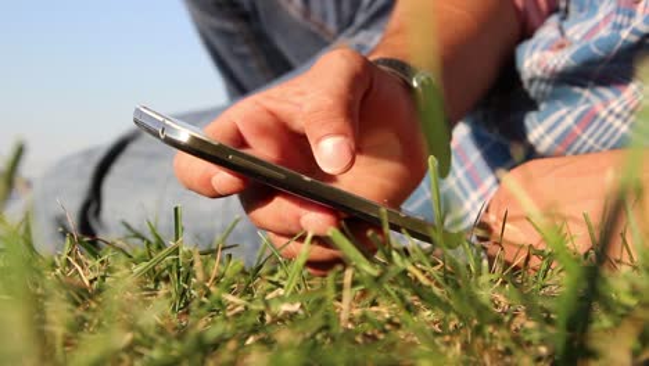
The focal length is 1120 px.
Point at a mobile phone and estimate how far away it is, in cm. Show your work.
Position in the image: (275, 175)
Edges: (133, 117), (433, 236)
Size in pixels = sqrt((433 - 133)^2 + (236 - 117)^2) = 323 px
Actual size: about 13.6 cm
Depth = focal length * actual size / size in pixels = 1120 * 13.6 / 323 = 47.2 cm
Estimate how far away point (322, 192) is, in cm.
47.6
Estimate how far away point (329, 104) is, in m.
0.535
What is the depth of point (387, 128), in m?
0.609
